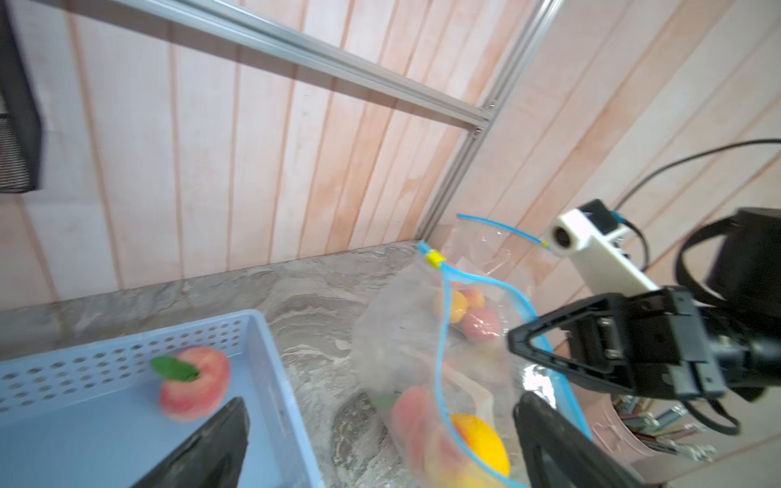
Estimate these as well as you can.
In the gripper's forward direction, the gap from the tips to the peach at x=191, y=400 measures 0.132 metres.
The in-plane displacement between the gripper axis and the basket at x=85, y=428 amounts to 0.318 metres to the left and 0.202 metres down.
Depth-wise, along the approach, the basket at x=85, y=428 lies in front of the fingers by 0.116 metres.
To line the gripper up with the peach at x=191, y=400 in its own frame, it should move 0.208 metres to the left and 0.182 metres down.
